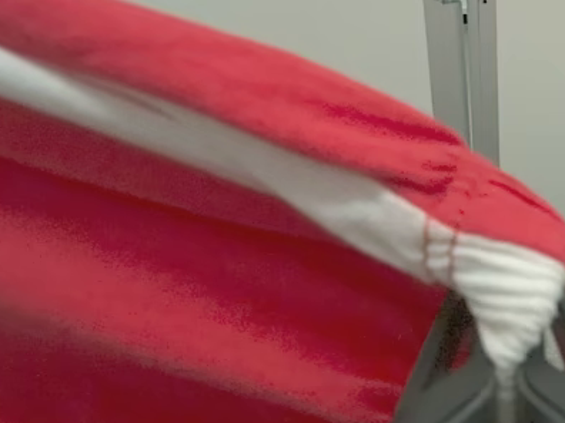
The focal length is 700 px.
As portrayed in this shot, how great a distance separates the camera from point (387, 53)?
29.47 inches

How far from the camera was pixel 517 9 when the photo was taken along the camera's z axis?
65.4 cm

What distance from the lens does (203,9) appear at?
0.843 m

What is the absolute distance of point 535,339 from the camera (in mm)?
79

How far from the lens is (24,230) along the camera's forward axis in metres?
0.154

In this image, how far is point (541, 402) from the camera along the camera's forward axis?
0.073m

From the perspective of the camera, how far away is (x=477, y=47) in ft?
2.269

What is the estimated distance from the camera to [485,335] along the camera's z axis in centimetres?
8.1

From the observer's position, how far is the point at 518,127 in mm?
702
